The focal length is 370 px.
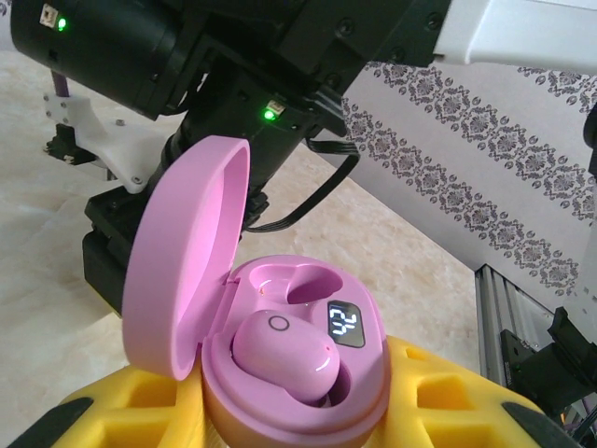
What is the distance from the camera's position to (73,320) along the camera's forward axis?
24.9cm

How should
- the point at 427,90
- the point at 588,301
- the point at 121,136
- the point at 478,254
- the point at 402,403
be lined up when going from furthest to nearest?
the point at 478,254
the point at 427,90
the point at 588,301
the point at 121,136
the point at 402,403

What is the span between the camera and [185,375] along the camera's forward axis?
6.7 centimetres

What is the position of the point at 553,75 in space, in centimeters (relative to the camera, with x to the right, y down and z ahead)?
(42.8, -24.9, 59.4)

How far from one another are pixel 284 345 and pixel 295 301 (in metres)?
0.04

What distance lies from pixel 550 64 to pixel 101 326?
1.008ft

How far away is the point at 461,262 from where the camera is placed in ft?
2.24

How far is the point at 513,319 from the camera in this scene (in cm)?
60.9

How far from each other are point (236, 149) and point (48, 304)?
0.791 feet

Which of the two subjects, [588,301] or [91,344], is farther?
[588,301]

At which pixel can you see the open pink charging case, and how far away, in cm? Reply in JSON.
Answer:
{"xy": [280, 397], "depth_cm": 6.5}

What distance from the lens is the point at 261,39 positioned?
5.76 inches

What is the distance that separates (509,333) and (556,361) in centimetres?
11.8

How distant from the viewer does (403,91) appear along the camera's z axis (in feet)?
2.28

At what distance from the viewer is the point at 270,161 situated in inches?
7.15

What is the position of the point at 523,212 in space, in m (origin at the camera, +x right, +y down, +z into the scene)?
(0.433, -0.028, 0.680)

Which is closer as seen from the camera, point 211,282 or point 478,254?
point 211,282

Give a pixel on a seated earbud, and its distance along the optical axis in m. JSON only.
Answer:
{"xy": [284, 359], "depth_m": 0.067}

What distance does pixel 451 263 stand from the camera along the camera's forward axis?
65.2cm
